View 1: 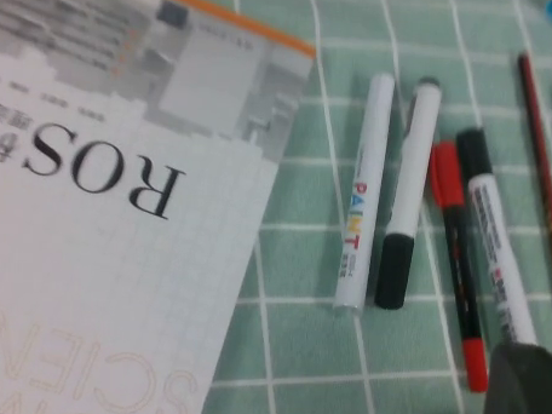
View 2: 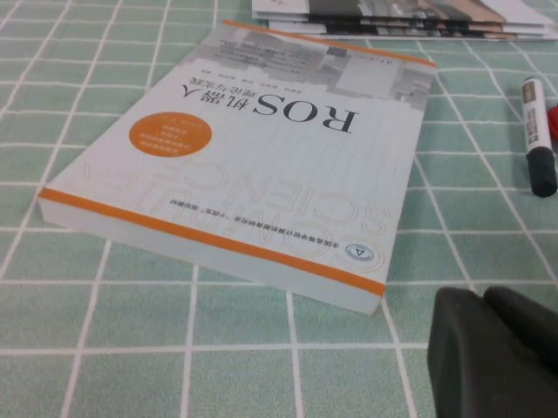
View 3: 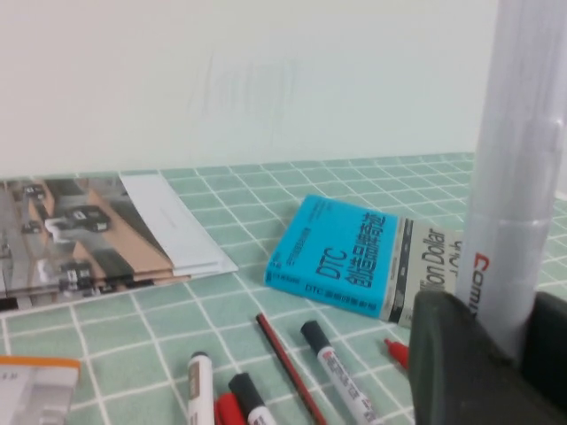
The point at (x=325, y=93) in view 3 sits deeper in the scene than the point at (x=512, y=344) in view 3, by 0.56 m.
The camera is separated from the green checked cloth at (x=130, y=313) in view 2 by 0.26 m.
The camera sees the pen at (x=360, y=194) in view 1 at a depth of 0.38 m.
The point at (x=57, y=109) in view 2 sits 0.38 m from the camera.
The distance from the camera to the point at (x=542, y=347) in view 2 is 0.09 m.
